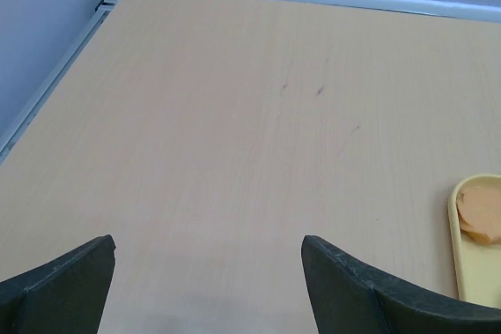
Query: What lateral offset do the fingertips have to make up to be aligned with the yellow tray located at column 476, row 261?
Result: Right: 178 mm
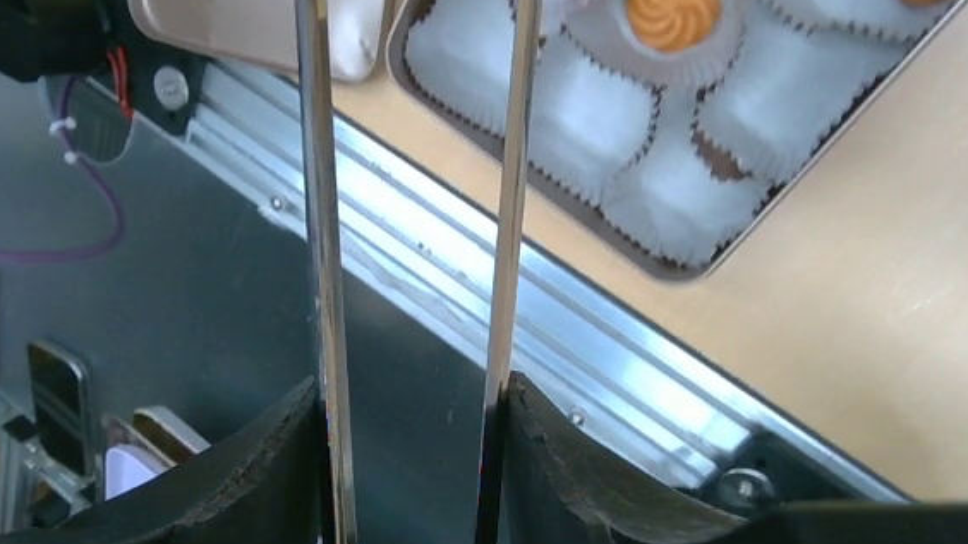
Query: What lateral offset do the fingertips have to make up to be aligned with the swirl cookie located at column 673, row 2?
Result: Right: 108 mm
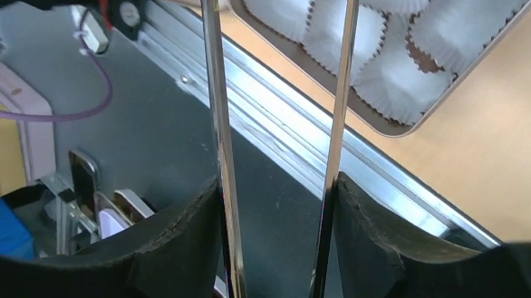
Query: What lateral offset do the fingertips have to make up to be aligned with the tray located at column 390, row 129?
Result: Right: 77 mm
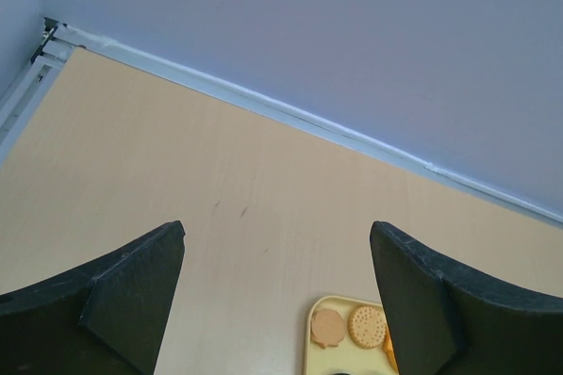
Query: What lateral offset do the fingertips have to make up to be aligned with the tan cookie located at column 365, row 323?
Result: Right: 94 mm
